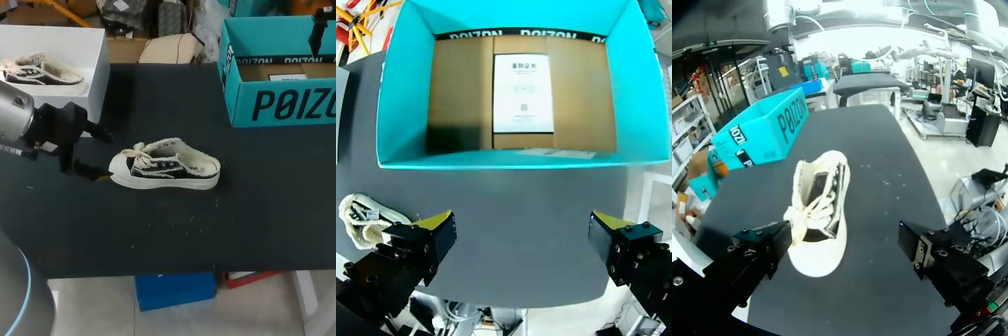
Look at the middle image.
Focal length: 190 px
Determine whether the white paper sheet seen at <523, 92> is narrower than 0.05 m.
no
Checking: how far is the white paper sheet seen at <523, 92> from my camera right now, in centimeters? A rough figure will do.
35
